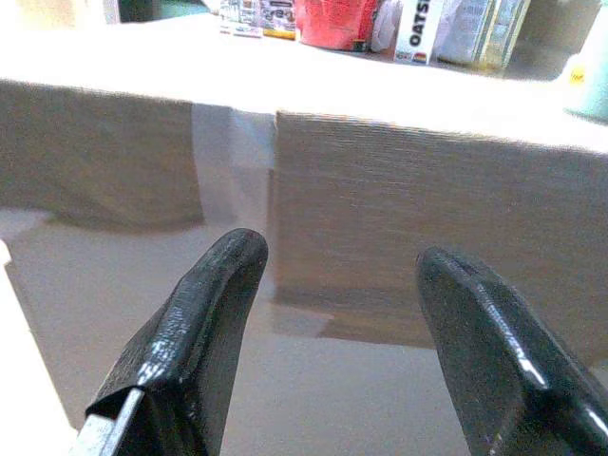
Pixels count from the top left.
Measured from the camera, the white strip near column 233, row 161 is 23 cm away.
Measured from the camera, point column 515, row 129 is 23 cm away.
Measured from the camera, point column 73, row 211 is 25 cm away.
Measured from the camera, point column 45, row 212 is 25 cm away.
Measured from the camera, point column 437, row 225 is 24 cm away.
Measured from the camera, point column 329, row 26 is 49 cm away.
